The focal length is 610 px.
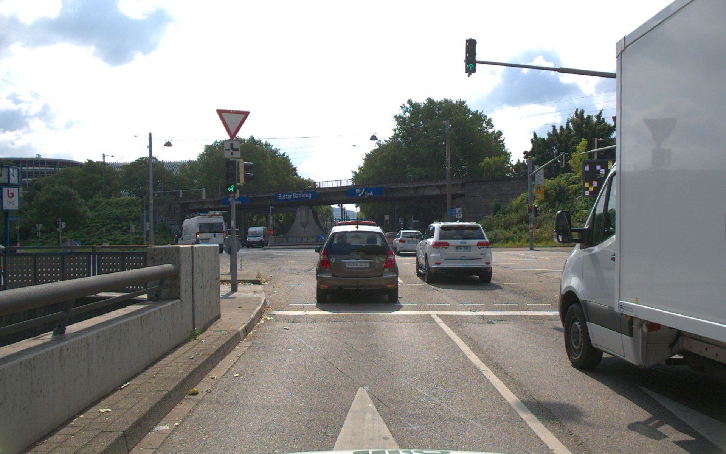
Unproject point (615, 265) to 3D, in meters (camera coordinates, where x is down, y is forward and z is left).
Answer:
(0.37, 5.56, -2.24)

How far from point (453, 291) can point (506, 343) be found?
21.6 feet

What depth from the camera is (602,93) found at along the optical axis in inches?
229

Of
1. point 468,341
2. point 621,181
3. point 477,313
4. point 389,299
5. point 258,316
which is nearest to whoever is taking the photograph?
point 621,181

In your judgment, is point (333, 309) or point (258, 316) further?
point (333, 309)

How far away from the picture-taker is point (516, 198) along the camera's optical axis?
182 feet

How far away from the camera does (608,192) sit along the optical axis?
5.74 meters

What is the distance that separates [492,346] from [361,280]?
5.42m

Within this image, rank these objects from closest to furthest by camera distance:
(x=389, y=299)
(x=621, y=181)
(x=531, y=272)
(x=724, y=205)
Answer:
(x=724, y=205)
(x=621, y=181)
(x=389, y=299)
(x=531, y=272)

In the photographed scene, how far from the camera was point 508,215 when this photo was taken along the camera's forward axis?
180ft

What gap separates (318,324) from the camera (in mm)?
9396

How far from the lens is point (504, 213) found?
2172 inches

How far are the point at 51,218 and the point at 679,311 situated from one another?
87027 mm

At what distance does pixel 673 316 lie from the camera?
14.8 feet

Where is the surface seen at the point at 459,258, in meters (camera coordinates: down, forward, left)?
(0.96, 17.79, -2.63)

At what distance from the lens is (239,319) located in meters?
8.59

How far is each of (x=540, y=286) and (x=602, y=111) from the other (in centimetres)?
1047

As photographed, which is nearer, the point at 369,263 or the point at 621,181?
the point at 621,181

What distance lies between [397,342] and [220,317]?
8.61 ft

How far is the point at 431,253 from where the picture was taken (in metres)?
18.1

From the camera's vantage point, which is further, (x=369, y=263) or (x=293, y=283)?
(x=293, y=283)

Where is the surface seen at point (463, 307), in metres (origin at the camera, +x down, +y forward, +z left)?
(1.51, 11.49, -1.78)

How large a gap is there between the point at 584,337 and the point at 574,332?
0.12 m
